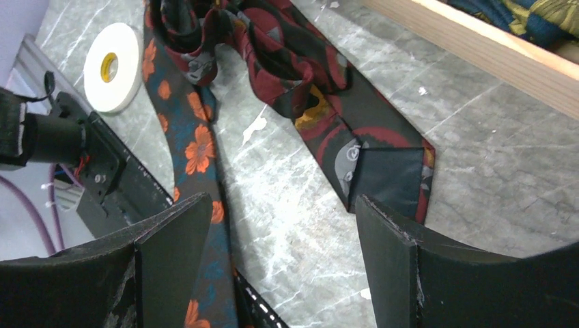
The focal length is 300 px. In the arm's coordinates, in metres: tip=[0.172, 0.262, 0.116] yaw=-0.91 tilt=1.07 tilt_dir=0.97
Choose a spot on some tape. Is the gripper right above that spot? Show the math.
Tape: pixel (111, 87)
Spot straight below the gripper: (347, 199)
Offset right in the picture ≈ -0.318 m
Offset up in the picture ≈ 0.145 m
Picture right, in the arm's axes = (cos(yaw), sin(yaw)) = (cos(-0.91), sin(-0.91)) = (0.614, -0.790)
Picture up, in the arm's axes = (-sin(yaw), cos(yaw)) = (0.790, 0.614)
Move = offset right × picture right + offset up × picture up = -0.318 × (0.614, -0.790) + 0.145 × (0.790, 0.614) = (-0.081, 0.340) m
Goal = tip + move = (0.172, 0.262) + (-0.081, 0.340) = (0.091, 0.602) m
Length of the move = √((-0.081)² + 0.340²) = 0.350 m
Lined up (within 0.02 m)? 0.350 ≥ 0.02, so no
